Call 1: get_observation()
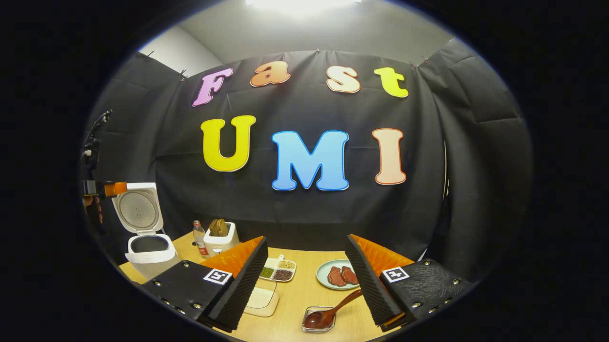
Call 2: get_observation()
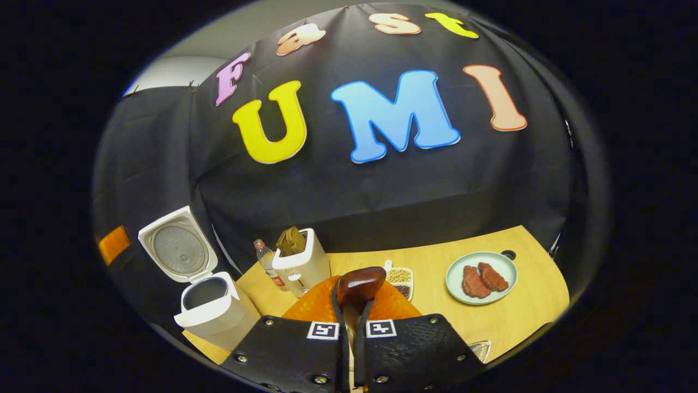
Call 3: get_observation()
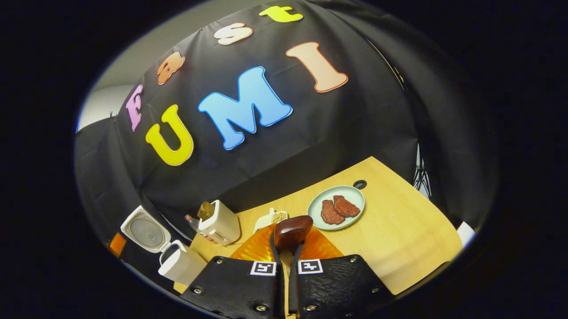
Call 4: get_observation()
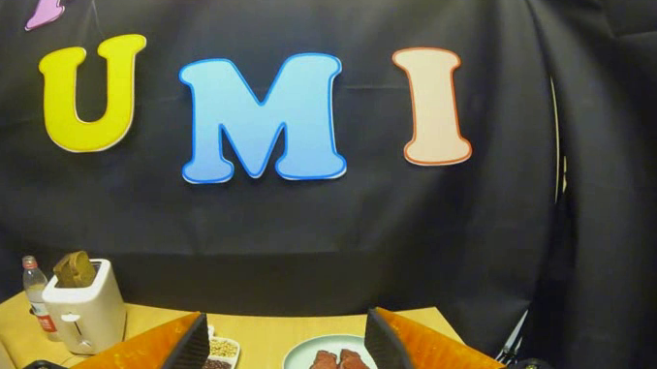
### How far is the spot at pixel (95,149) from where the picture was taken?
56.0 cm.

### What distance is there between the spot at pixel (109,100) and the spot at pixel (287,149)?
43.8 cm.

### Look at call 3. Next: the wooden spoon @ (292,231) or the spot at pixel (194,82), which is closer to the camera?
The wooden spoon @ (292,231).

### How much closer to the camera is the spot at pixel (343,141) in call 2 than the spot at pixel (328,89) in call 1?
15.8 cm.

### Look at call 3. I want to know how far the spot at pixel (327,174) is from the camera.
63.1 cm.

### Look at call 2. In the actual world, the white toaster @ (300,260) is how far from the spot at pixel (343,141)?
40.9 cm.

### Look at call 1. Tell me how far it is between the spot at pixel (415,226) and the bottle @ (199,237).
105.3 cm.

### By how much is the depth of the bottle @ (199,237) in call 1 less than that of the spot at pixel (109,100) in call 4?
8.9 cm.

